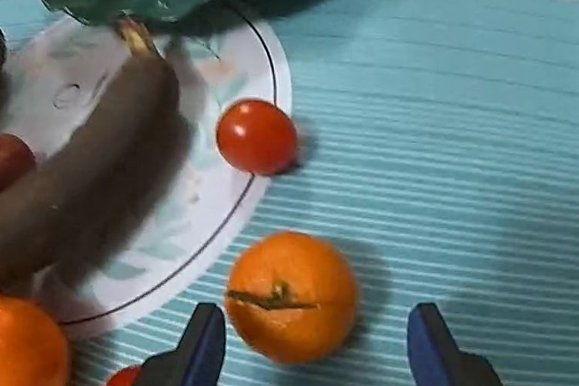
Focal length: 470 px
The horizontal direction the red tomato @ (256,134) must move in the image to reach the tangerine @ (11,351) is left.
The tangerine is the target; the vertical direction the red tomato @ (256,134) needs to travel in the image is down.
